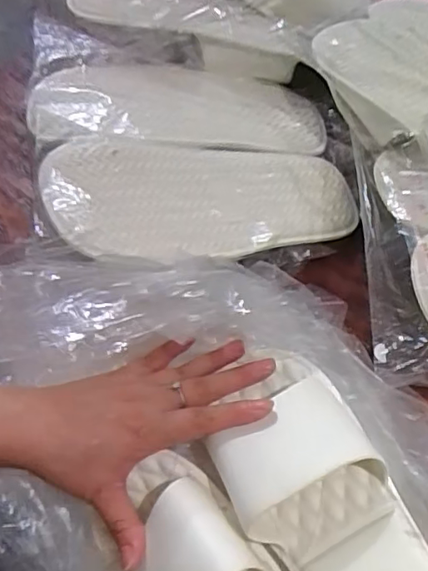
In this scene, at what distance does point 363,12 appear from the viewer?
545 millimetres

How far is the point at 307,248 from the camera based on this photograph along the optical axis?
0.474 meters

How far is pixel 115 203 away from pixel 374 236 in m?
0.184

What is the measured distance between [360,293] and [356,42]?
201mm

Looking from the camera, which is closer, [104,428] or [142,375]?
[104,428]

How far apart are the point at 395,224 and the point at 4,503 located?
345 millimetres

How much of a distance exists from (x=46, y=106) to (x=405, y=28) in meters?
0.315

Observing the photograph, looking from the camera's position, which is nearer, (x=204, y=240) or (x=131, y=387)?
(x=131, y=387)

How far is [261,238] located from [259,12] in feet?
0.841

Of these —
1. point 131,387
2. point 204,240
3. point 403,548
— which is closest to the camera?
point 403,548

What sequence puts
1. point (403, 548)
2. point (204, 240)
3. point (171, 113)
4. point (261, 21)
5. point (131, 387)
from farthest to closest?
1. point (261, 21)
2. point (171, 113)
3. point (204, 240)
4. point (131, 387)
5. point (403, 548)

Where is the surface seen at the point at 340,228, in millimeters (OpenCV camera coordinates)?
(107, -47, 487)

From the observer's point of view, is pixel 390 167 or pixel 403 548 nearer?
pixel 403 548

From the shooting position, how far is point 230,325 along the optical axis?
0.395m

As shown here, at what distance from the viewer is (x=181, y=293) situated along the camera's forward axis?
37.1 centimetres

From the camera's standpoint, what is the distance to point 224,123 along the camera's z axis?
50.5cm

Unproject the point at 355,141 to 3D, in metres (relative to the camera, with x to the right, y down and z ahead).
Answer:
(0.115, -0.114, 0.476)

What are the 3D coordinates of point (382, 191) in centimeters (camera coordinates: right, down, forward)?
(13.2, -7.3, 45.2)

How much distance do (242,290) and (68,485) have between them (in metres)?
0.166

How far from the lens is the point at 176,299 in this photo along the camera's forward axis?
0.373 metres

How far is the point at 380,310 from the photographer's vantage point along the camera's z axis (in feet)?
1.252

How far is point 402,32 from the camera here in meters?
0.527

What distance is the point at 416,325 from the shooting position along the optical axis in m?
0.372
